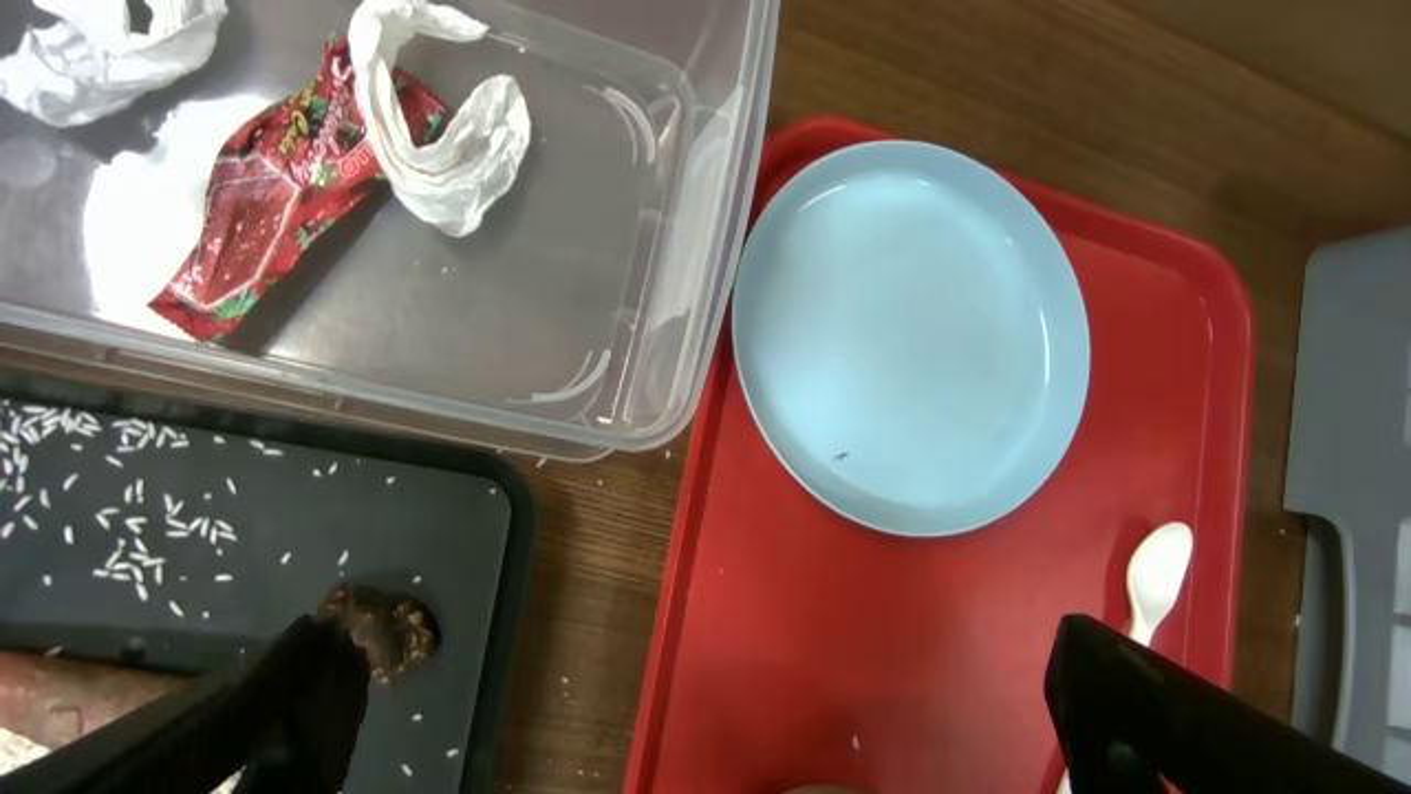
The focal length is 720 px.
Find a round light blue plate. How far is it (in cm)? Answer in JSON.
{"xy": [913, 318], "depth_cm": 35.0}
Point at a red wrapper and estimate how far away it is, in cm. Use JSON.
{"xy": [296, 173], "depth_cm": 27.2}
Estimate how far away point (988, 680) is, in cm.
34.2
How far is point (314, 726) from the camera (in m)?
0.08
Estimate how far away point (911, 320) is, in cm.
34.9
